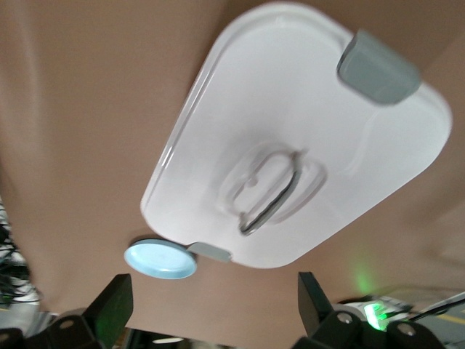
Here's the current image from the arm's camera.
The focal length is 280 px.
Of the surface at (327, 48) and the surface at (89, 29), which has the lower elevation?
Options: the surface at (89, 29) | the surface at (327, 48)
the surface at (89, 29)
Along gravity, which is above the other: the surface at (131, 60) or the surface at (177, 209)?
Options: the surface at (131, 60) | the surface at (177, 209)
the surface at (177, 209)
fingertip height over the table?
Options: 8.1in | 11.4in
11.4in
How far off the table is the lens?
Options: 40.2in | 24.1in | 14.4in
14.4in
